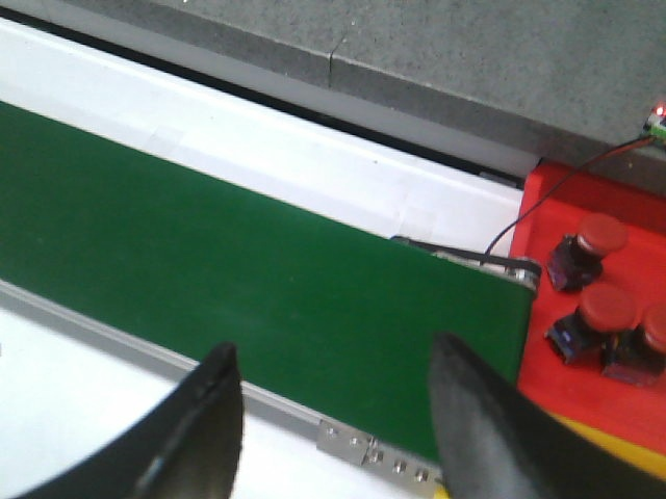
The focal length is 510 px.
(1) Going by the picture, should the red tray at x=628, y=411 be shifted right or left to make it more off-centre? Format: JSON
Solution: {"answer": "right"}
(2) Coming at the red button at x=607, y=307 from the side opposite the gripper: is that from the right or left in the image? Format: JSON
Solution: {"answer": "right"}
